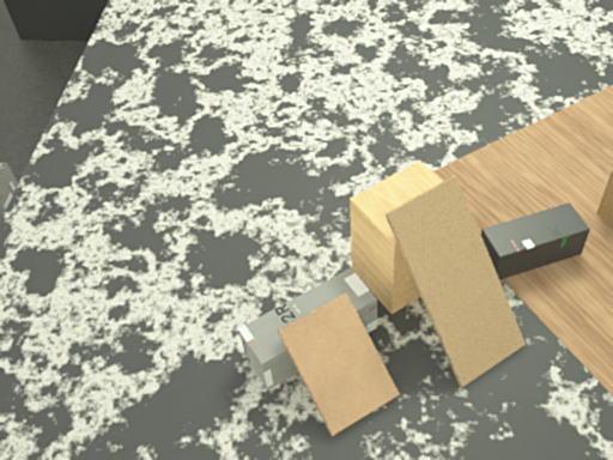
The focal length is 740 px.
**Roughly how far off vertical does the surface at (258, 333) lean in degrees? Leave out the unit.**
90

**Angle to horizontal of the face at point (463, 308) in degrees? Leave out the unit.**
48

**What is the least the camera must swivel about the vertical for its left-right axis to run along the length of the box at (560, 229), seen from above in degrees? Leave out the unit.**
18

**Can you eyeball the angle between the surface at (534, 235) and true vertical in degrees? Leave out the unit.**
90

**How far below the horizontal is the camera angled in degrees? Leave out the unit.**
50

